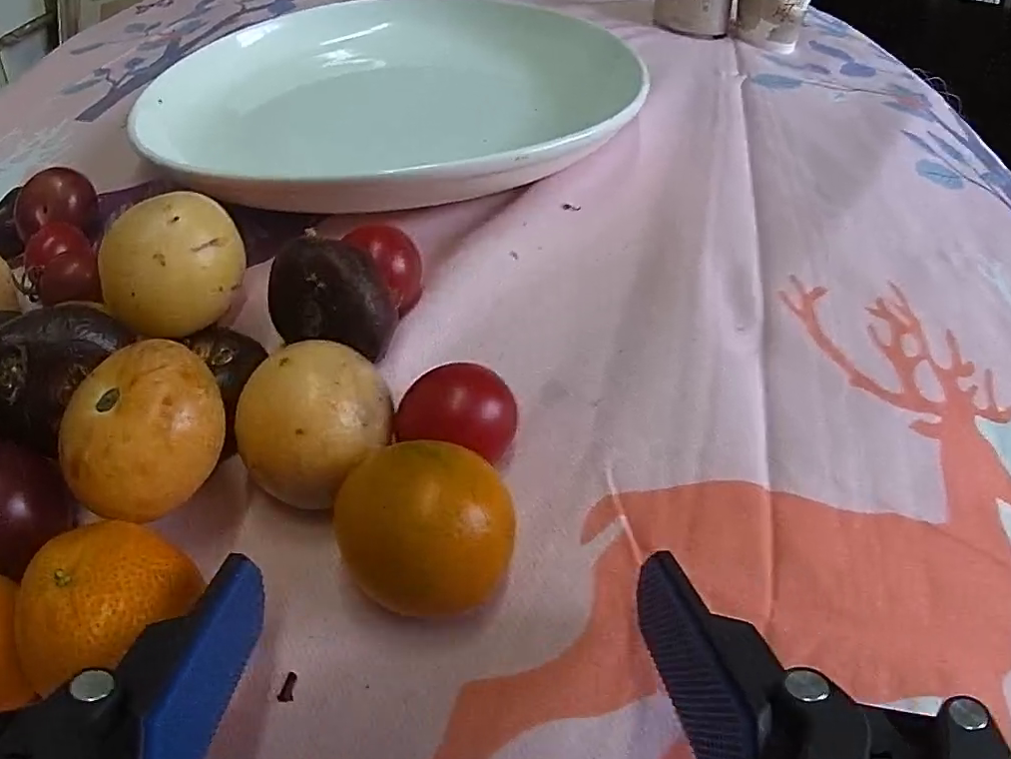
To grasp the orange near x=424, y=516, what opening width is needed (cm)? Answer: 3.8
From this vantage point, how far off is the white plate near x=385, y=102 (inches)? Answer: 11.6
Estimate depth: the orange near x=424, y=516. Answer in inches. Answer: 4.6
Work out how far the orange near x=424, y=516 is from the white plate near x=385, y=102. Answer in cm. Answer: 25.4
